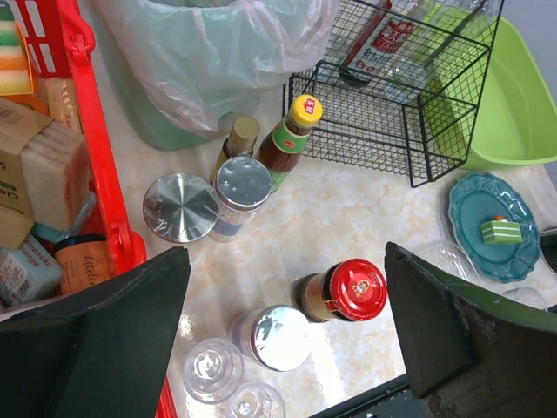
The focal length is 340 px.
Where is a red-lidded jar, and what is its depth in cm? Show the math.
Pixel: (349, 292)
Opposite edges: (339, 264), (340, 319)
Apparent size = sqrt((340 - 339)^2 + (319 - 264)^2) = 55 px
Physical size: about 5.9 cm
Depth = focal length * physical size / apparent size = 340 * 5.9 / 55 = 36.5 cm
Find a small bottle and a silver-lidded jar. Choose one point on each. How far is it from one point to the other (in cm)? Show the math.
Small bottle: pixel (283, 145), depth: about 39.0 cm
Silver-lidded jar: pixel (271, 335), depth: about 30.5 cm
Difference in the image plane: about 18.6 cm
Depth difference = 39.0 - 30.5 = 8.5 cm
Straight-line distance = sqrt(difference in the image plane^2 + depth difference^2) = sqrt(18.6^2 + 8.5^2) = 20.5 cm
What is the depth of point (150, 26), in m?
0.26
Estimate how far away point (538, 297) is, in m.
0.61
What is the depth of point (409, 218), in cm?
58.2
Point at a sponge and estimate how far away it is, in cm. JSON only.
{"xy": [55, 160], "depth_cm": 28.5}
